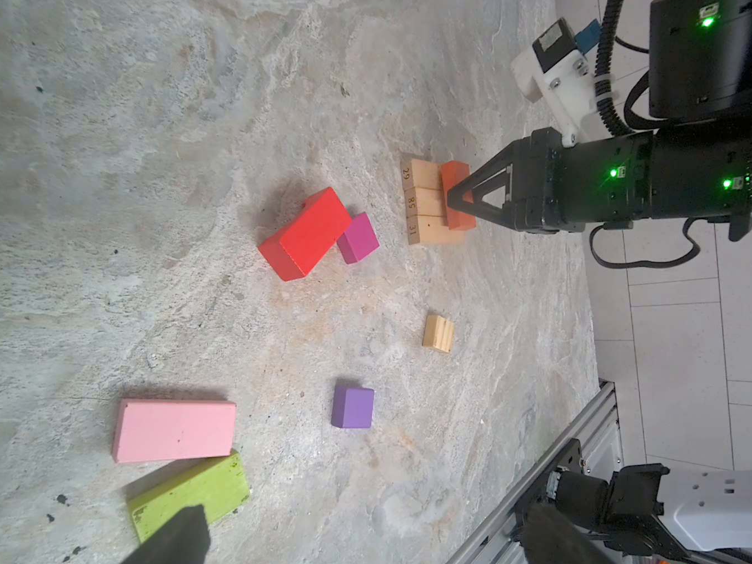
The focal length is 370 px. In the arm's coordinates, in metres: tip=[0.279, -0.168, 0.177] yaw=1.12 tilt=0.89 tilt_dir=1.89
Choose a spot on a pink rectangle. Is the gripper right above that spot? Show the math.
Pink rectangle: pixel (164, 429)
Spot straight below the gripper: (181, 434)
Offset right in the image ~ -0.008 m
Offset up in the image ~ 0.004 m
Image right, in the arm's axes = (cos(yaw), sin(yaw)) = (cos(1.12), sin(1.12)) = (0.436, 0.900)
Image up, in the arm's axes = (-sin(yaw), cos(yaw)) = (-0.900, 0.436)
Move = offset right * image right + offset up * image up = -0.008 * (0.436, 0.900) + 0.004 * (-0.900, 0.436) = (-0.007, -0.005) m
Goal = tip + move = (0.279, -0.168) + (-0.007, -0.005) = (0.272, -0.173) m
Distance to move = sqrt((-0.007)**2 + (-0.005)**2) = 0.009 m
Lined up (within 0.02 m)? 0.009 < 0.02, so yes
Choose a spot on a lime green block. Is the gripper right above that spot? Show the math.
Lime green block: pixel (213, 485)
Spot straight below the gripper: (181, 434)
Offset right in the image ~ 0.019 m
Offset up in the image ~ -0.030 m
Image right, in the arm's axes = (cos(yaw), sin(yaw)) = (cos(1.12), sin(1.12)) = (0.436, 0.900)
Image up, in the arm's axes = (-sin(yaw), cos(yaw)) = (-0.900, 0.436)
Move = offset right * image right + offset up * image up = 0.019 * (0.436, 0.900) + (-0.030) * (-0.900, 0.436) = (0.035, 0.004) m
Goal = tip + move = (0.279, -0.168) + (0.035, 0.004) = (0.314, -0.164) m
Distance to move = sqrt(0.035**2 + 0.004**2) = 0.035 m
Lined up (within 0.02 m)? 0.035 >= 0.02, so no
